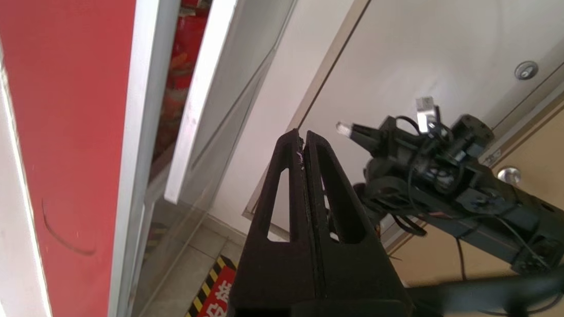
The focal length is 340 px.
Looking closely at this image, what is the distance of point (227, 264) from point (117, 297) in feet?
3.480

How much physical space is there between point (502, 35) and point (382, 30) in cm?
25.6

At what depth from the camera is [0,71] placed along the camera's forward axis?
0.385m

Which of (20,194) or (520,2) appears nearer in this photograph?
(20,194)

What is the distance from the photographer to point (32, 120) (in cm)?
42.9

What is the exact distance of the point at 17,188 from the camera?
507mm

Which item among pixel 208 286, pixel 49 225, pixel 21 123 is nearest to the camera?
pixel 21 123

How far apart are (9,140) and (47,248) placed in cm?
26.5

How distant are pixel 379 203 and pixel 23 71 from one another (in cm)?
51.7

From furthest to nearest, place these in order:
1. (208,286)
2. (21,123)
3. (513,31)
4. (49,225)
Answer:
(208,286), (513,31), (49,225), (21,123)

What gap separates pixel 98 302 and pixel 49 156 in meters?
0.425

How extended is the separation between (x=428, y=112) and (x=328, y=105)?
1.718ft

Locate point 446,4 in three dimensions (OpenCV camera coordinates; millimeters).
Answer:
(362, -338, 739)

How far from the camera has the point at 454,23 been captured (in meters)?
0.757

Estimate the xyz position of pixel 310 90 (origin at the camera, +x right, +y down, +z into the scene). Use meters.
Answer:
(0.079, -0.191, 0.948)

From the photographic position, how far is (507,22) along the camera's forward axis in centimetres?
73.3

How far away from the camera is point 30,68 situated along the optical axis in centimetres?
38.0

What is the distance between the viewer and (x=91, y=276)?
656 millimetres

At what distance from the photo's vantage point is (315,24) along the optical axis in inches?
34.14

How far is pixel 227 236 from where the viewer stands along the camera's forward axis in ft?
5.641

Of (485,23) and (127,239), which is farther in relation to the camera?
(485,23)

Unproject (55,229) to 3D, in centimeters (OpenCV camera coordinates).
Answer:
(-39.6, 12.4, 57.0)

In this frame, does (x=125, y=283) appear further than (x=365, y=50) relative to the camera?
No
